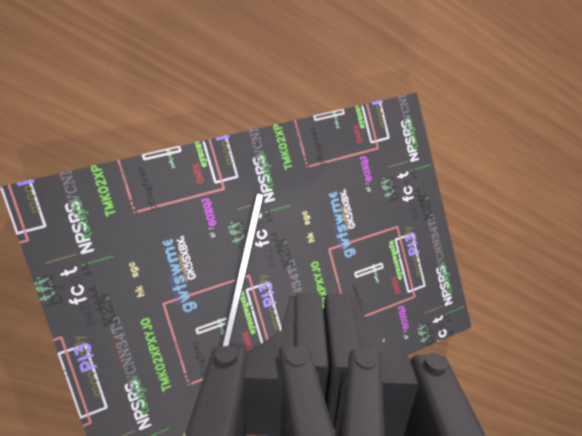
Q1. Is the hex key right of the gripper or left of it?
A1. Left.

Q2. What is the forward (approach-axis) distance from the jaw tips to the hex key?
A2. 4.3cm.

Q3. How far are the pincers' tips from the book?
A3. 7.1cm.

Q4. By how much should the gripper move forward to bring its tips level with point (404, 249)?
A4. 6.8cm.

